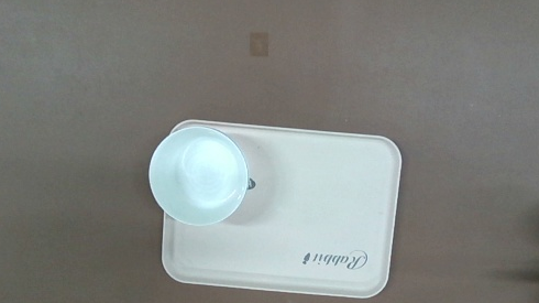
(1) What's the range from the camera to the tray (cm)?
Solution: 57.1
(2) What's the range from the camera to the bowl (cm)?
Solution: 54.9
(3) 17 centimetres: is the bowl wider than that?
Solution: Nope.
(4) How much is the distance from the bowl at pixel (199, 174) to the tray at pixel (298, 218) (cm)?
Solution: 14.2
